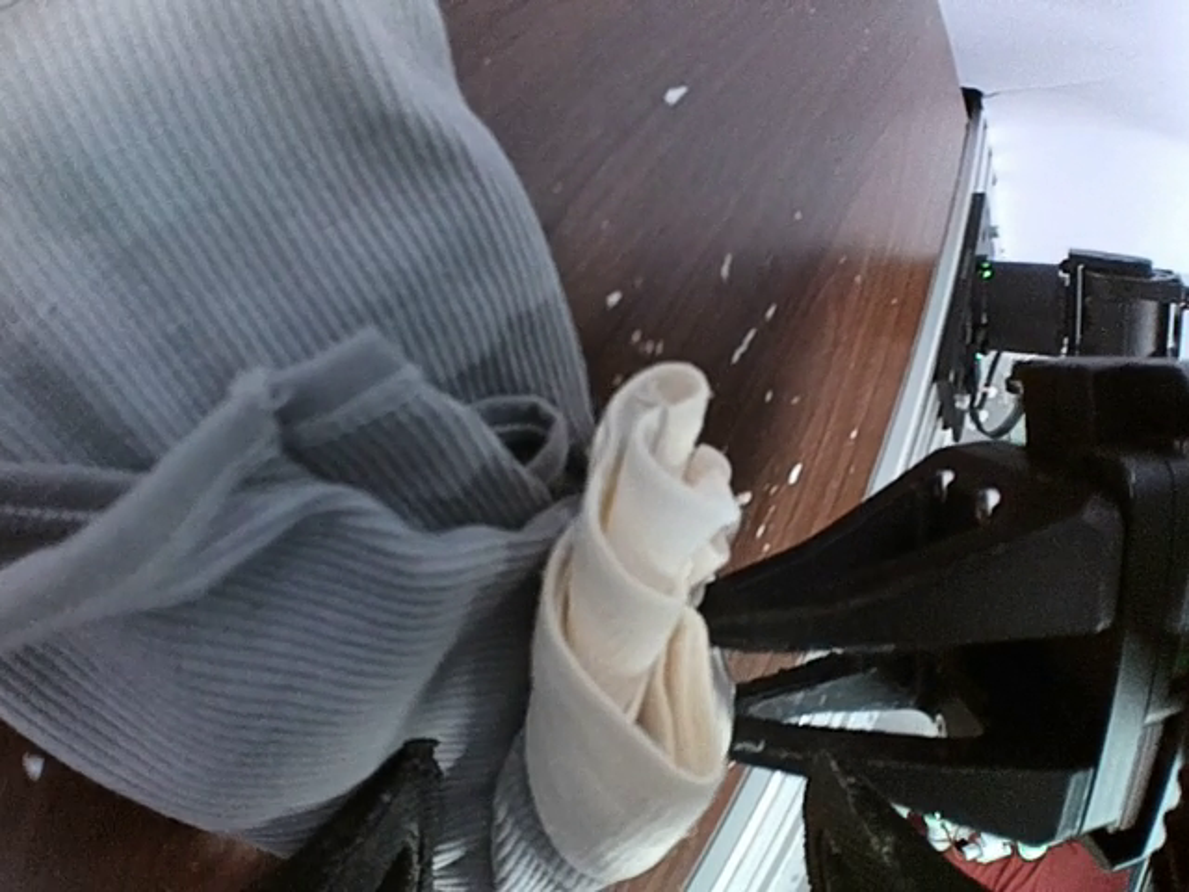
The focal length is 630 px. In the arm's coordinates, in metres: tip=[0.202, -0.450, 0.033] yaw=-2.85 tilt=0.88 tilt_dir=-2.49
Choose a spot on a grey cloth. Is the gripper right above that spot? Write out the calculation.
Grey cloth: pixel (294, 407)
Where the gripper would land: (509, 721)
Gap right in the image ≈ -0.041 m
Gap up in the image ≈ 0.063 m
Image right, in the arm's axes = (cos(yaw), sin(yaw)) = (cos(-2.85), sin(-2.85)) = (-0.958, -0.287)
Image up, in the arm's axes = (-sin(yaw), cos(yaw)) = (0.287, -0.958)
Move = gap right × image right + gap up × image up = -0.041 × (-0.958, -0.287) + 0.063 × (0.287, -0.958) = (0.057, -0.049) m
Goal = tip + move = (0.202, -0.450) + (0.057, -0.049) = (0.259, -0.499) m
Distance to move = √(0.057² + (-0.049)²) = 0.075 m
Lined up (within 0.02 m)? 0.075 ≥ 0.02, so no
